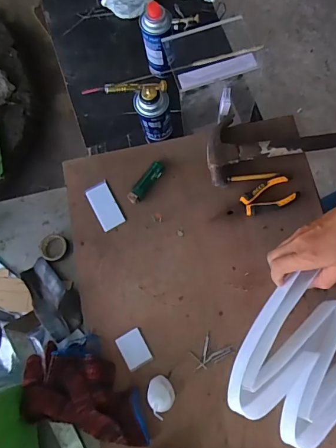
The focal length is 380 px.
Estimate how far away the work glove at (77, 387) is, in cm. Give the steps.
Edges: (22, 384), (145, 417)
Actual size across the line of sight ≈ 18.4 cm
Apparent size = sqrt((145 - 22)^2 + (417 - 384)^2) = 127 px
Depth = focal length * actual size / apparent size = 380 * 18.4 / 127 = 55.1 cm
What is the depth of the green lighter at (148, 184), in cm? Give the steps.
Edges: (162, 162), (131, 202)
Actual size across the line of sight ≈ 8.8 cm
Apparent size = sqrt((162 - 131)^2 + (202 - 162)^2) = 51 px
Depth = focal length * actual size / apparent size = 380 * 8.8 / 51 = 65.6 cm
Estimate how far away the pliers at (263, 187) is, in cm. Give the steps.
Edges: (247, 216), (297, 192)
Actual size across the line of sight ≈ 9.4 cm
Apparent size = sqrt((297 - 247)^2 + (216 - 192)^2) = 55 px
Depth = focal length * actual size / apparent size = 380 * 9.4 / 55 = 64.9 cm
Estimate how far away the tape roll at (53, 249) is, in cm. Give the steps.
Edges: (39, 248), (70, 248)
Actual size across the line of sight ≈ 5.1 cm
Apparent size = 70 - 39 = 31 px
Depth = focal length * actual size / apparent size = 380 * 5.1 / 31 = 62.5 cm
